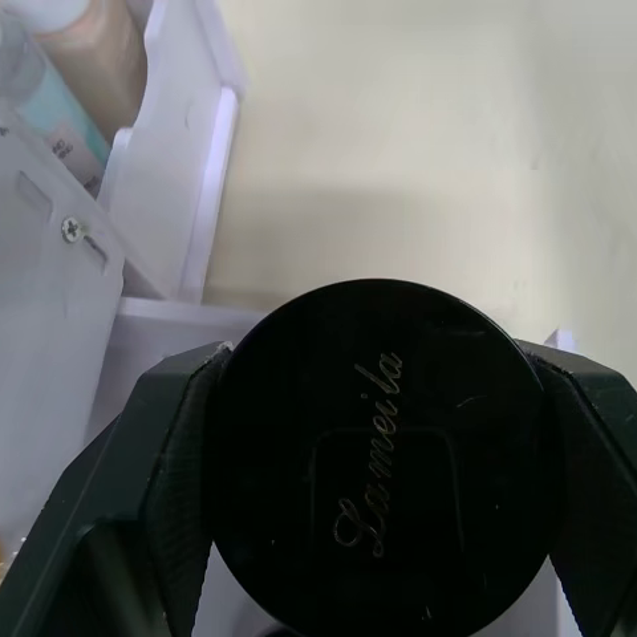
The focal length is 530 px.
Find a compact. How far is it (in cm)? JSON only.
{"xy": [376, 457], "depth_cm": 7.2}
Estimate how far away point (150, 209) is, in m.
0.165
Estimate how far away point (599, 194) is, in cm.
20.1
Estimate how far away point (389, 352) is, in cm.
7.7
